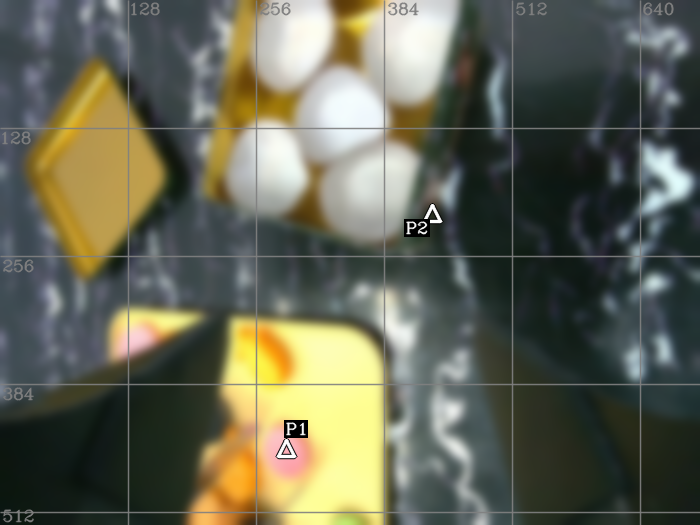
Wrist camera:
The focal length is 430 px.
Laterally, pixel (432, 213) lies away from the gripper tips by 5.7 cm to the right.
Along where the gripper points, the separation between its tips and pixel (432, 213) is 14.1 cm.
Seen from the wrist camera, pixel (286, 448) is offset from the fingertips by 5.6 cm to the left.
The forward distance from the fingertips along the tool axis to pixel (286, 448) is 3.4 cm.
